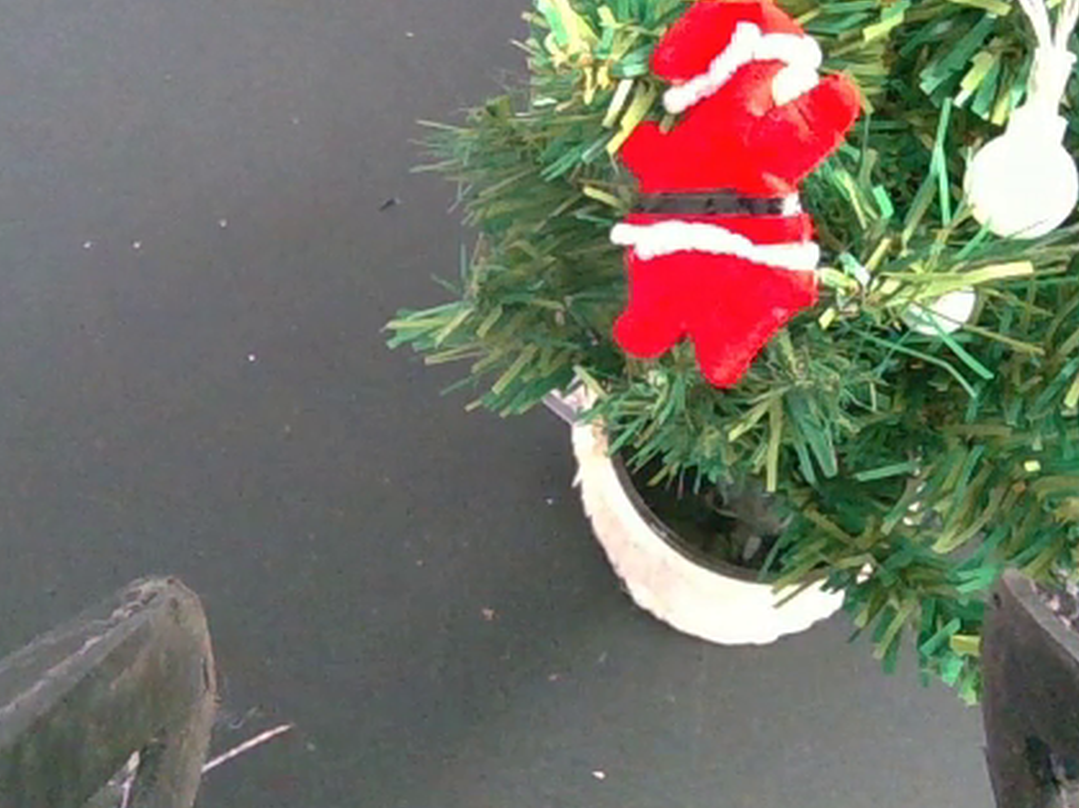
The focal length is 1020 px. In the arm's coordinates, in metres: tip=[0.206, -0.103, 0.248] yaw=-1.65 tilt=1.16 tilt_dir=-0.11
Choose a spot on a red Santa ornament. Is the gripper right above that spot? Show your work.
Red Santa ornament: pixel (722, 191)
Spot straight below the gripper: below the image
Gap right in the image ≈ 0.017 m
Gap up in the image ≈ 0.070 m
Image right, in the arm's axes = (cos(yaw), sin(yaw)) = (cos(-1.65), sin(-1.65)) = (-0.079, -0.997)
Image up, in the arm's axes = (-sin(yaw), cos(yaw)) = (0.997, -0.079)
Move = gap right × image right + gap up × image up = 0.017 × (-0.079, -0.997) + 0.070 × (0.997, -0.079) = (0.068, -0.022) m
New position = tip + move = (0.206, -0.103) + (0.068, -0.022) = (0.274, -0.125) m
Distance to move = √(0.068² + (-0.022)²) = 0.071 m
Lined up (within 0.02 m)? 0.071 ≥ 0.02, so no
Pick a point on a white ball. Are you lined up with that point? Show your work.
White ball: pixel (1023, 178)
Spot straight below the gripper: below the image
Gap right in the image ≈ 0.057 m
Gap up in the image ≈ 0.067 m
Image right, in the arm's axes = (cos(yaw), sin(yaw)) = (cos(-1.65), sin(-1.65)) = (-0.079, -0.997)
Image up, in the arm's axes = (-sin(yaw), cos(yaw)) = (0.997, -0.079)
Move = gap right × image right + gap up × image up = 0.057 × (-0.079, -0.997) + 0.067 × (0.997, -0.079) = (0.062, -0.062) m
New position = tip + move = (0.206, -0.103) + (0.062, -0.062) = (0.268, -0.165) m
Distance to move = √(0.062² + (-0.062)²) = 0.088 m
Lined up (within 0.02 m)? 0.088 ≥ 0.02, so no
